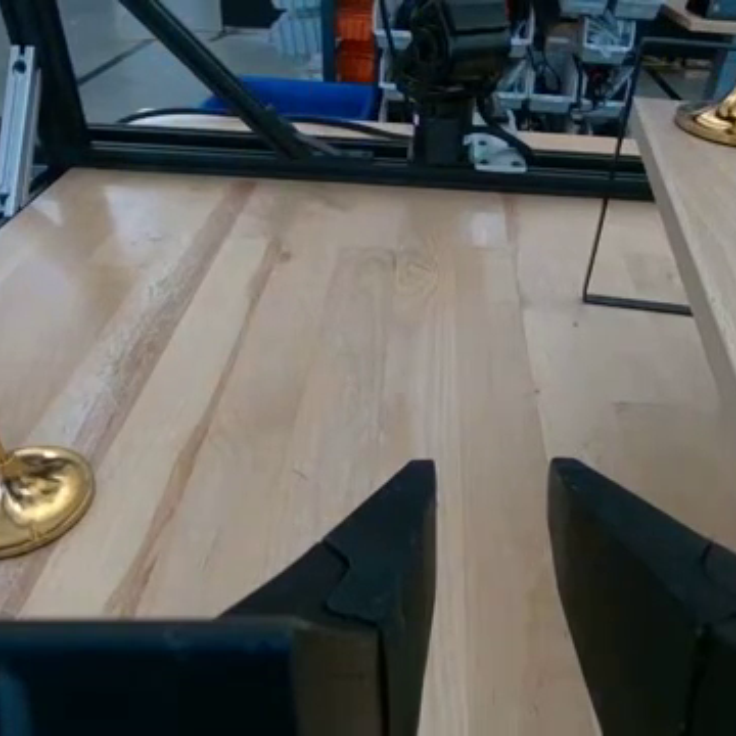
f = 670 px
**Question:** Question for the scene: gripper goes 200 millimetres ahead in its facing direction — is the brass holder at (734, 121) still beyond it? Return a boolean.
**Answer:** true

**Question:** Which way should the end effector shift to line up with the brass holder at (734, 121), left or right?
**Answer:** right

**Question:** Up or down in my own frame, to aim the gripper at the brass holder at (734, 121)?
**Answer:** up

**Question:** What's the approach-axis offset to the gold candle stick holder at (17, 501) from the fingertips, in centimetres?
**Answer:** about 16.8 centimetres

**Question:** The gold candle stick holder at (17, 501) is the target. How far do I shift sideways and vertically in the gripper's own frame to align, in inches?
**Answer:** left by 7.9 inches / down by 4.2 inches

